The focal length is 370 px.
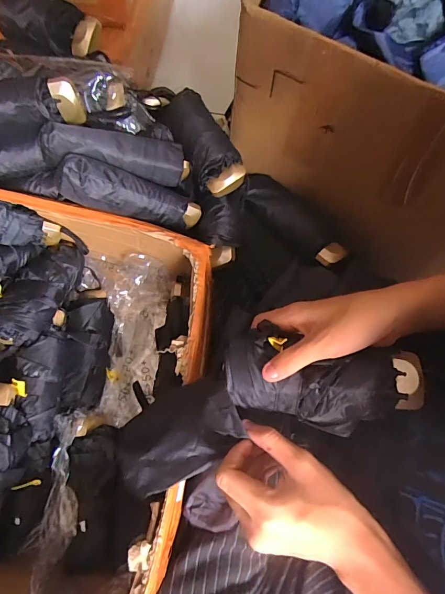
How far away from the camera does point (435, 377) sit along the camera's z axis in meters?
0.325

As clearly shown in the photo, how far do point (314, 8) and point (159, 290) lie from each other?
418mm

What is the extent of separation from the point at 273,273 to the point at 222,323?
0.098 meters

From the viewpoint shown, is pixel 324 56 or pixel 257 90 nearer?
pixel 324 56

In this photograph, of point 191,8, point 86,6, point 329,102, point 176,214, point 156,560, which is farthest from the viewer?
point 191,8

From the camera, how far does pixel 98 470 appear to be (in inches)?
18.08

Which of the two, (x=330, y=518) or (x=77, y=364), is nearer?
(x=330, y=518)

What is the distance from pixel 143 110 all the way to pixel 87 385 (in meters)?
0.391

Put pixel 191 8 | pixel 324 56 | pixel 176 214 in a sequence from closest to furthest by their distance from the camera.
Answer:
pixel 324 56, pixel 176 214, pixel 191 8

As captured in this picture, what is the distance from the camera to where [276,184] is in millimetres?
514

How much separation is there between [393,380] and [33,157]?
470 millimetres

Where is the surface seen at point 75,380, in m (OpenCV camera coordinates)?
(-0.200, 0.113, 0.502)

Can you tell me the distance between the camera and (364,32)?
0.445 metres

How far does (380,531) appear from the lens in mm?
270

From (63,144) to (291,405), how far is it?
36.4 centimetres

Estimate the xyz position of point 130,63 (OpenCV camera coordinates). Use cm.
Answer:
(-15.8, -40.3, 63.8)

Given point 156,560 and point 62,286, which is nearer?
point 156,560

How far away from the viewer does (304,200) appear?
50.2cm

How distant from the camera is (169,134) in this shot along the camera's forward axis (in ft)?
1.617

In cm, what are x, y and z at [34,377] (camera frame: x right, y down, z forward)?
(-23.3, 10.1, 46.0)

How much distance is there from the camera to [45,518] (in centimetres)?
42.5

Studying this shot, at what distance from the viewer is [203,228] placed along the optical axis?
499mm

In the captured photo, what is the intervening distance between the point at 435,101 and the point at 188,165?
271 mm
